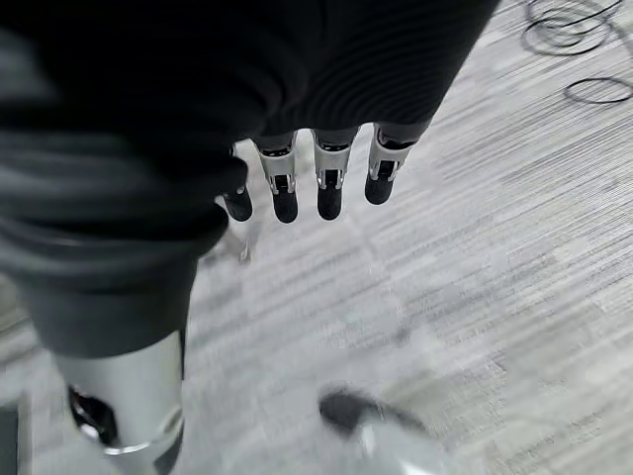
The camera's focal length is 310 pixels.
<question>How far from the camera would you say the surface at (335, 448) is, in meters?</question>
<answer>Looks like 0.600 meters.</answer>
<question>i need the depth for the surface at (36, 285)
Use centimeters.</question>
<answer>I'd say 5.1 centimeters.</answer>
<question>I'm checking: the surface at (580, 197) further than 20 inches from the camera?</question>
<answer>Yes.</answer>
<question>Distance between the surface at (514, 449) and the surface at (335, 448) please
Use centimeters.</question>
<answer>Somewhere around 31.2 centimeters.</answer>
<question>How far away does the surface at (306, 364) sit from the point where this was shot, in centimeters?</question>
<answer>About 66.7 centimeters.</answer>
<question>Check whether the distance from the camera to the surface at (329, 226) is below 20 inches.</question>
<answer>No.</answer>
